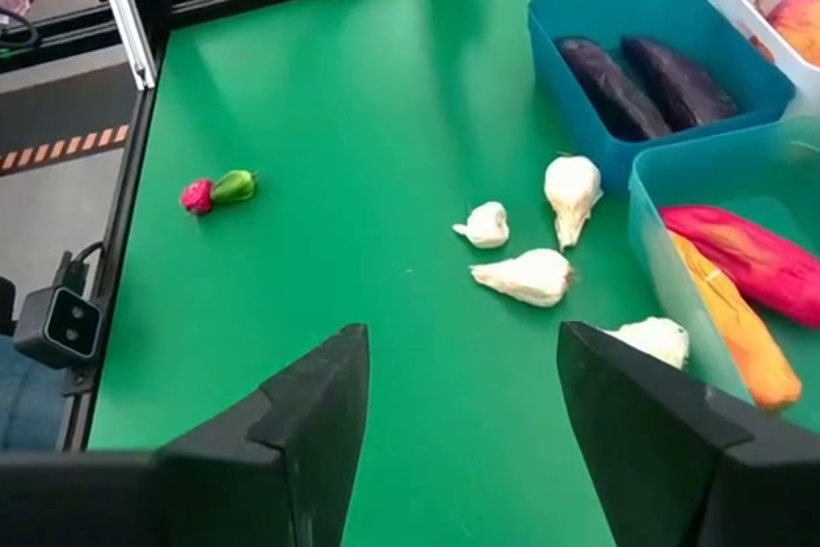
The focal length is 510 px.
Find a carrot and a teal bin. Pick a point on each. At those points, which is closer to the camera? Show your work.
Carrot: pixel (772, 380), depth: about 26.8 cm
Teal bin: pixel (601, 11), depth: about 45.1 cm
Depths: 26.8 < 45.1
Closer: carrot
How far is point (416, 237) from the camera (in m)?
0.399
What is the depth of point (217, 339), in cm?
38.0
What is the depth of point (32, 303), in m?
0.358
